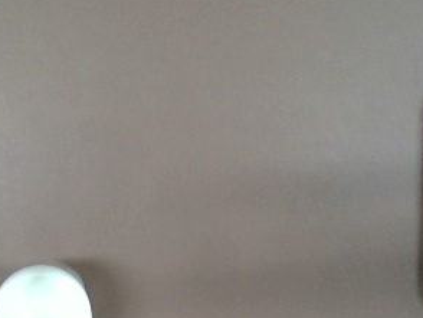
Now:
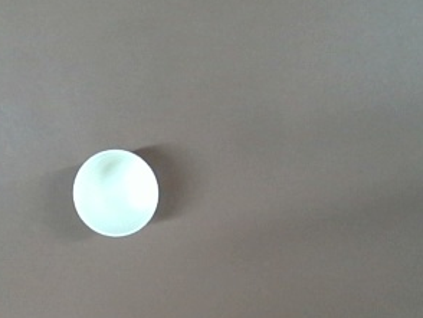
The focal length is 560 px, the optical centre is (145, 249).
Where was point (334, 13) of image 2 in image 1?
[309, 155]
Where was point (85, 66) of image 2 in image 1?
[33, 159]
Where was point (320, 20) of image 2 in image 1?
[293, 159]
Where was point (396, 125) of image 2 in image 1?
[355, 281]
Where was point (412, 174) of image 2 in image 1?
out of view
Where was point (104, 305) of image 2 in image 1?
out of view
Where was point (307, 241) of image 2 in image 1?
out of view
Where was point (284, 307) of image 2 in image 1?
out of view
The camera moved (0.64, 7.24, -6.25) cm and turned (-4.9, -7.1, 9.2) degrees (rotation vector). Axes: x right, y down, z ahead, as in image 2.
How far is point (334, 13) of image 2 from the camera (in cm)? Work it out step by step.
Match in image 1: (309, 155)
Lens distortion: small
Without the rotation = (309, 155) rotated by (4.9, 7.1, -9.2) degrees = (369, 67)
Parallax in y = 67 - 13 = 54 px
Pixels from centre = 67 - 249 = -182 px
Depth = (focal length · move down - pixels from centre · move ahead) / parallax = (560 · 7.24 - (-182) · (-6.25)) / 54 = (4054.4 - 1137.5) / 54 = 2916.9 / 54 = 54.0 cm
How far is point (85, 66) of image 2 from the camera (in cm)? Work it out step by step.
Match in image 1: (33, 159)
Lens distortion: small
Without the rotation = (33, 159) rotated by (4.9, 7.1, -9.2) degrees = (86, 125)
Parallax in y = 125 - 66 = 59 px
Pixels from centre = 125 - 249 = -124 px
Depth = (focal length · move down - pixels from centre · move ahead) / parallax = (560 · 7.24 - (-124) · (-6.25)) / 59 = (4054.4 - 775) / 59 = 3279.4 / 59 = 55.6 cm
